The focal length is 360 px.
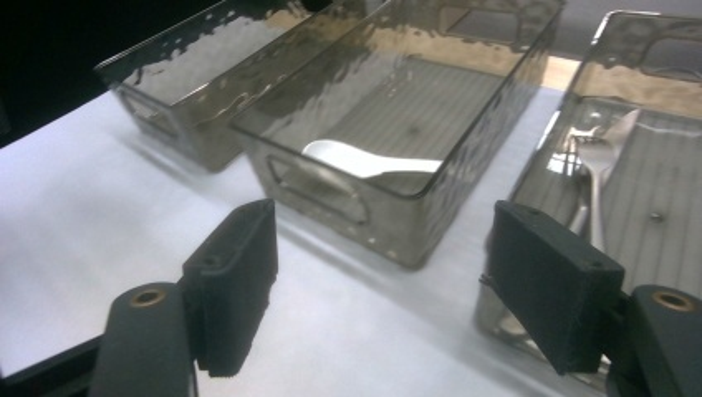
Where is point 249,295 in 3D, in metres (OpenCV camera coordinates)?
(-0.021, 0.020, 0.076)

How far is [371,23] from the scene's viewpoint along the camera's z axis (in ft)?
1.131

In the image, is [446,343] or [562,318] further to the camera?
[446,343]

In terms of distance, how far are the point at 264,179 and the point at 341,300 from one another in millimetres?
113

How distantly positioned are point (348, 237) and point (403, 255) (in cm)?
4.6

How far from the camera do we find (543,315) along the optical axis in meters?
0.076

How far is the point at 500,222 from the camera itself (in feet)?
0.300

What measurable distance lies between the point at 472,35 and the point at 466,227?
0.224 metres

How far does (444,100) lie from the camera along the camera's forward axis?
35.7 centimetres

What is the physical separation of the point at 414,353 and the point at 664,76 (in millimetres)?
299

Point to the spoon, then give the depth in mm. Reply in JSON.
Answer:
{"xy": [365, 161], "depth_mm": 294}

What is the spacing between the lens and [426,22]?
388mm

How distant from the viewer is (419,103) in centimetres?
35.9

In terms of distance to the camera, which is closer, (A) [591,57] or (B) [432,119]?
(A) [591,57]

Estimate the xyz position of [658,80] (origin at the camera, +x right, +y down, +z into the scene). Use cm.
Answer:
(25.3, -9.8, 29.4)

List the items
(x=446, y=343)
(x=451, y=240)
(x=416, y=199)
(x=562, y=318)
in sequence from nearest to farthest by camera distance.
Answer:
(x=562, y=318) → (x=416, y=199) → (x=446, y=343) → (x=451, y=240)

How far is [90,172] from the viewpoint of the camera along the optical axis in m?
0.363

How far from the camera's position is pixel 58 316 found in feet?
0.843

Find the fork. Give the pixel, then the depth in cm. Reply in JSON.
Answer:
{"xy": [595, 196], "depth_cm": 25.4}
